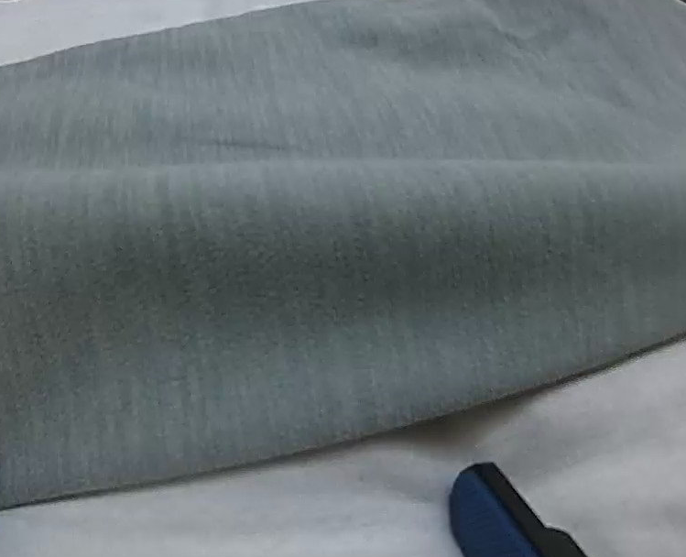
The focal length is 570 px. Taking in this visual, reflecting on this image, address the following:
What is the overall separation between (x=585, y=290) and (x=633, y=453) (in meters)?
0.039

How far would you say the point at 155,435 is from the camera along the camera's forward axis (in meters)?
0.097

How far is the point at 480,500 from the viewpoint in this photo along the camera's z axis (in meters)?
0.096

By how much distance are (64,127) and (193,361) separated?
8.1 cm

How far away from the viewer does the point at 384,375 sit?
0.356ft

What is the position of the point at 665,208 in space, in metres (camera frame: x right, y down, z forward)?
(0.088, -0.019, 0.132)

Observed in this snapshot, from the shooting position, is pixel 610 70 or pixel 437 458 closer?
pixel 437 458

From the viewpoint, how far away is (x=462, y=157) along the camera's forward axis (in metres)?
0.147

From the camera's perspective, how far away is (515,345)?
117mm

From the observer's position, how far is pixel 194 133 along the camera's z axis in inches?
5.48

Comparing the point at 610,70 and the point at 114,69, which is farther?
the point at 610,70

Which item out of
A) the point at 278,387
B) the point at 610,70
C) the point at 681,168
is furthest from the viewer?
the point at 610,70

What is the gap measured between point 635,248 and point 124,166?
0.425 ft

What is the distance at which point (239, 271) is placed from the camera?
4.17 inches

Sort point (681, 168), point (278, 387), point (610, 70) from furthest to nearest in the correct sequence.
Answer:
point (610, 70), point (681, 168), point (278, 387)

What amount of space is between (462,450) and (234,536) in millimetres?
49

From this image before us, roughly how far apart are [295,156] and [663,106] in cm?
15.6

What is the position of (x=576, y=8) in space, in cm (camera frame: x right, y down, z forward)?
(10.5, -11.2, 20.5)

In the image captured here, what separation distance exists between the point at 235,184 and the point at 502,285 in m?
0.060

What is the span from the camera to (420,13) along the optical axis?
0.190 metres

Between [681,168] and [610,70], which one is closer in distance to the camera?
[681,168]

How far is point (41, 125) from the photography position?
0.135 metres

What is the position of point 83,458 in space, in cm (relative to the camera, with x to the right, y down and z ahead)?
(-4.8, 3.4, 9.4)
